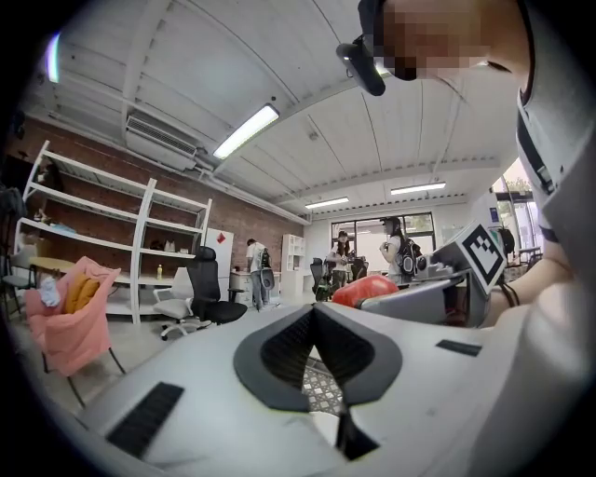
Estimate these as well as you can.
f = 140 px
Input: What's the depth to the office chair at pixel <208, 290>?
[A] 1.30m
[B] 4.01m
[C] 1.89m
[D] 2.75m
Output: [A] 1.30m
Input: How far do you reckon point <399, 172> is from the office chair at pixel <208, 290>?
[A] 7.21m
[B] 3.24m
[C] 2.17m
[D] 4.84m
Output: [B] 3.24m
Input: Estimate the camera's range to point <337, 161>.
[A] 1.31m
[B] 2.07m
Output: [B] 2.07m
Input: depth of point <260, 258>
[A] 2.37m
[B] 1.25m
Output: [A] 2.37m
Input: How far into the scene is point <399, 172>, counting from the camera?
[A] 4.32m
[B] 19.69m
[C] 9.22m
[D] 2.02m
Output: [D] 2.02m
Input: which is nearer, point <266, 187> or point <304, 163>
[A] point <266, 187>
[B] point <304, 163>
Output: [B] point <304, 163>
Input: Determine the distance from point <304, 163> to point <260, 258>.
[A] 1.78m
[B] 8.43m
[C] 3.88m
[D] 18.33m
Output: [A] 1.78m
